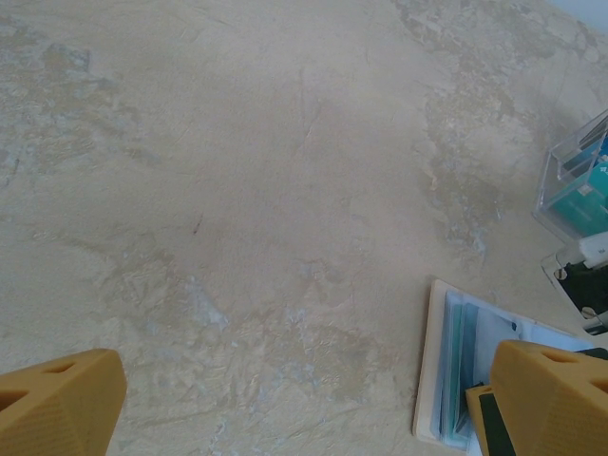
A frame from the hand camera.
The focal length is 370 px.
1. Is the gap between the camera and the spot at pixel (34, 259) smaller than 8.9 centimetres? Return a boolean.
False
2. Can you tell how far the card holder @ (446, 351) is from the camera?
24.9 centimetres
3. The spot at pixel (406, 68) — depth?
34.7 centimetres
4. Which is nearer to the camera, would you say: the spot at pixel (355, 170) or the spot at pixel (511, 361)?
The spot at pixel (511, 361)
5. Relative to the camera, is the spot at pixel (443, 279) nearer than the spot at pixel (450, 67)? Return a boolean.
True
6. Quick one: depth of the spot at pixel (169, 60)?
25.6 centimetres
